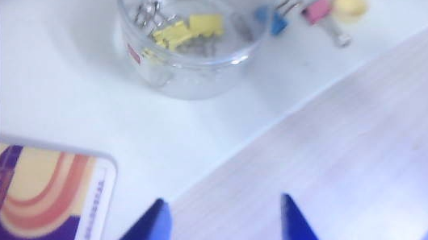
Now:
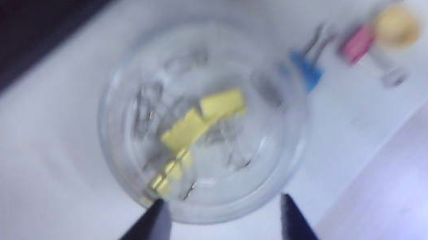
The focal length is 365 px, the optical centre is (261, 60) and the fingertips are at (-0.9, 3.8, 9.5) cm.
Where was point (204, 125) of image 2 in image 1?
[189, 33]
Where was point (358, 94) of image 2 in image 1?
[312, 46]
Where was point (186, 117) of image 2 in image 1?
[176, 25]
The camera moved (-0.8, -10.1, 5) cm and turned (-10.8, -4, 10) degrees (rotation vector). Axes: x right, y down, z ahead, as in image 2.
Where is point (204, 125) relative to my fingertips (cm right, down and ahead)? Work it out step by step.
Match in image 1: (189, 33)
Lens distortion: small
With the camera's turn undone = (189, 33) rotated by (10.8, 4, -10) degrees = (204, -26)
Disparity in y = -26 − 125 = -151 px
Pixels from centre = -26 − 60 = -86 px
Depth = (focal length × move down − pixels from centre × move ahead) / disparity = (365 × (-10.1) − (-86) × 5) / (-151) = (-3686.5 − (-430)) / (-151) = -3256.5 / (-151) = 21.6 cm
Right of the camera = (x − centre x) × depth / focal length = (204 − 261) × 21.6 / 365 = -3.4 cm
Down from the camera = (y − centre y) × depth / focal length = (125 − 60) × 21.6 / 365 = 3.8 cm
Offset = (right, down, depth) − fingertips = (-3.4, 3.8, 21.6) − (-0.9, 3.8, 9.5) = (-2.5, 0.0, 12.1) cm
Between the fingers? no
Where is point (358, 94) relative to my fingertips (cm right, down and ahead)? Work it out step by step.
Match in image 1: (312, 46)
Lens distortion: small
With the camera's turn undone = (312, 46) rotated by (10.8, 4, -10) degrees = (331, -36)
Disparity in y = -36 − 94 = -130 px
Pixels from centre = -36 − 60 = -96 px
Depth = (focal length × move down − pixels from centre × move ahead) / disparity = (365 × (-10.1) − (-96) × 5) / (-130) = (-3686.5 − (-480)) / (-130) = -3206.5 / (-130) = 24.7 cm
Right of the camera = (x − centre x) × depth / focal length = (358 − 261) × 24.7 / 365 = 6.6 cm
Down from the camera = (y − centre y) × depth / focal length = (94 − 60) × 24.7 / 365 = 2.3 cm
Offset = (right, down, depth) − fingertips = (6.6, 2.3, 24.7) − (-0.9, 3.8, 9.5) = (7.5, -1.5, 15.2) cm
Between the fingers? no
